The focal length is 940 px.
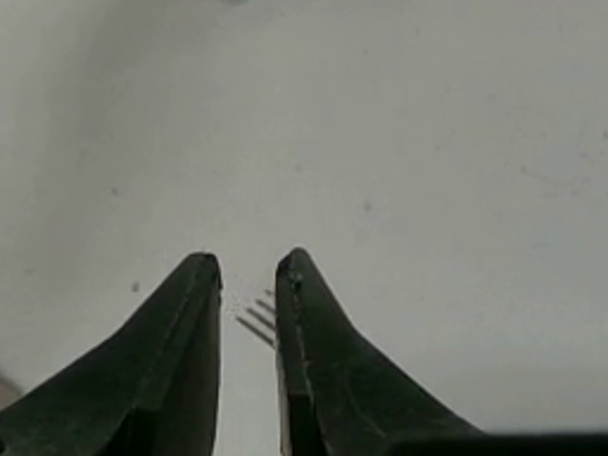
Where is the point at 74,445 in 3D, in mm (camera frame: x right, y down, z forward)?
(-18, 17, 76)

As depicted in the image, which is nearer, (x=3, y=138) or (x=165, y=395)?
(x=165, y=395)

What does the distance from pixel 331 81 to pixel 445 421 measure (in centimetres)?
29.7

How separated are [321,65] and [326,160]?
0.038 m

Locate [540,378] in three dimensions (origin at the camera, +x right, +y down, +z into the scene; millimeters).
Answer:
(85, 54, 347)

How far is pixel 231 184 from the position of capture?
40.4 cm

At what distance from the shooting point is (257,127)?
0.394 m

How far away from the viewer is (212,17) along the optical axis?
398 millimetres

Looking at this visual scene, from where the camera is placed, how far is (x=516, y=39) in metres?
0.334

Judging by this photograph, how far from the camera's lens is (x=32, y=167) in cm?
46.4

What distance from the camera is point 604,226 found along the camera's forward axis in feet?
1.075

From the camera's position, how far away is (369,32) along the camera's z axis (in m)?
0.362

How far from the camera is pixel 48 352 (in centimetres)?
47.3

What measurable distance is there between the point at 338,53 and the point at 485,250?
0.096m

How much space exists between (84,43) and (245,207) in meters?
0.116

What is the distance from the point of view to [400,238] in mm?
367

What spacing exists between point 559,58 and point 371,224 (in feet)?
0.317

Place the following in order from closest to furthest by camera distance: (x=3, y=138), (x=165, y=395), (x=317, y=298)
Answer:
(x=165, y=395)
(x=317, y=298)
(x=3, y=138)

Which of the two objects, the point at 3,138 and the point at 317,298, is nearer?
the point at 317,298

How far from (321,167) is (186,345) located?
0.276 meters

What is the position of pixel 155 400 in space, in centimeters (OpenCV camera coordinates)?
(-1.4, 1.6, 8.9)

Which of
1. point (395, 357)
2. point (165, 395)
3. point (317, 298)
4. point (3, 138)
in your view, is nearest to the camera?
point (165, 395)

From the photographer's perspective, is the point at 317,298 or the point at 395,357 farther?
the point at 395,357
